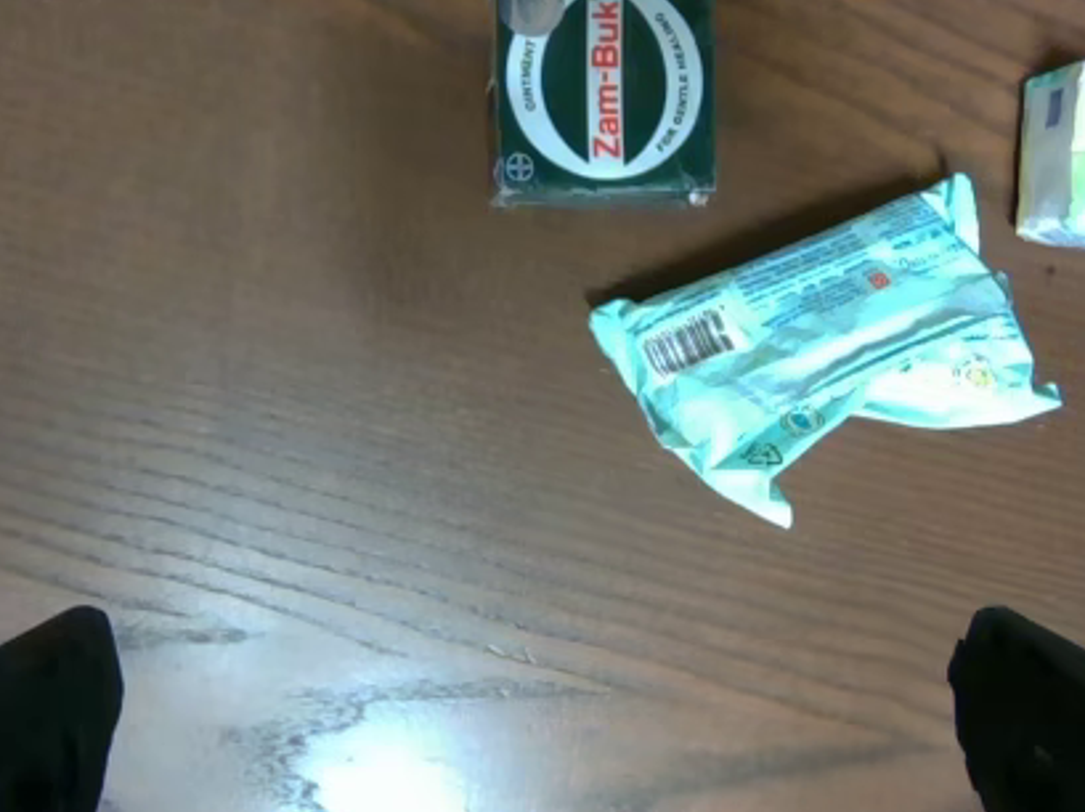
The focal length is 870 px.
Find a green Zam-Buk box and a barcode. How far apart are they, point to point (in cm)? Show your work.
Green Zam-Buk box: pixel (606, 33), depth: about 23.8 cm
Barcode: pixel (693, 340), depth: about 24.4 cm
Gap in the image plane: about 8.9 cm
Depth gap = 24.4 - 23.8 = 0.6 cm
Straight-line distance = sqrt(gap in the image plane^2 + depth gap^2) = sqrt(8.9^2 + 0.6^2) = 8.9 cm
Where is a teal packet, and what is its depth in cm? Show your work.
Location: (852, 327)
Edges: (655, 432), (1005, 287)
Size in pixels = sqrt((1005 - 655)^2 + (432 - 287)^2) = 379 px
Actual size: about 10.8 cm
Distance = focal length * actual size / size in pixels = 870 * 10.8 / 379 = 24.8 cm
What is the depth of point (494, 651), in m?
0.264
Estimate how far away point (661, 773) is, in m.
0.272
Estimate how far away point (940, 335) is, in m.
0.239
